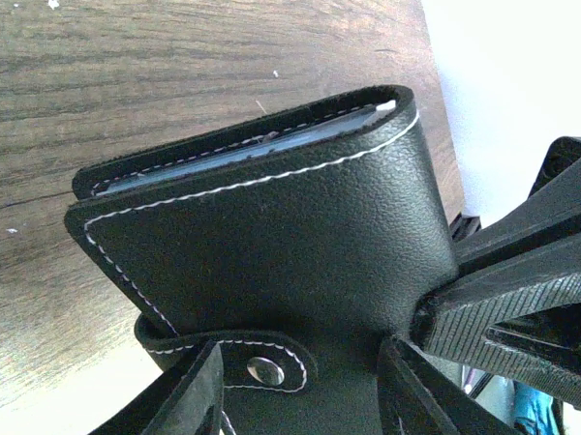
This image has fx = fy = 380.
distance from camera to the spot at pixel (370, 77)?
By my estimate, the spot at pixel (370, 77) is 405 millimeters from the camera.

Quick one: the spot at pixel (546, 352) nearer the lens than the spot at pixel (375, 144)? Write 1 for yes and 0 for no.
0

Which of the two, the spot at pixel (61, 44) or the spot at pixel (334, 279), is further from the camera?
Between the spot at pixel (61, 44) and the spot at pixel (334, 279), the object deeper in the scene is the spot at pixel (61, 44).

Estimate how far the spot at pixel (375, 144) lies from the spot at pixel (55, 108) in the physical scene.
The estimated distance from the spot at pixel (375, 144) to the spot at pixel (55, 108) is 151 millimeters.

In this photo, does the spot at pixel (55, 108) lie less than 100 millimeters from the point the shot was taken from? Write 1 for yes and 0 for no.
0

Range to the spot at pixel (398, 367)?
The distance between the camera and the spot at pixel (398, 367) comes out to 74 millimeters.

